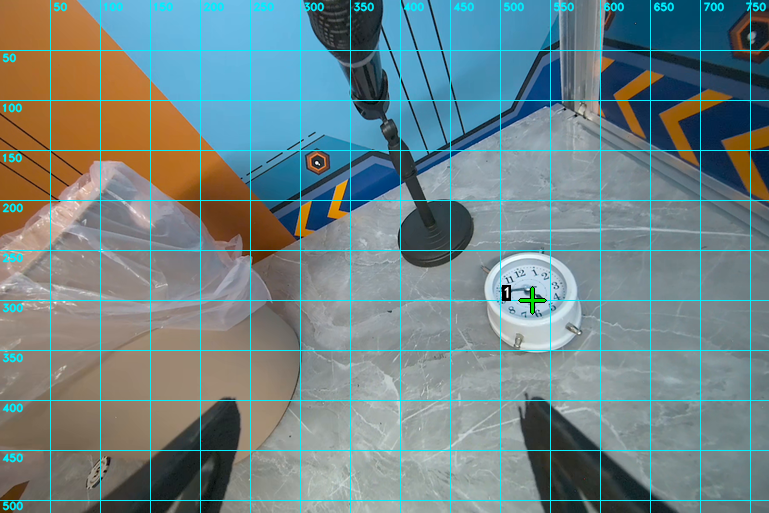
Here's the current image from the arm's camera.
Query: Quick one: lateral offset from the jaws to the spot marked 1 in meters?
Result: right: 0.151m
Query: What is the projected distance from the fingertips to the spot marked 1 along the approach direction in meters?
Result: 0.165m
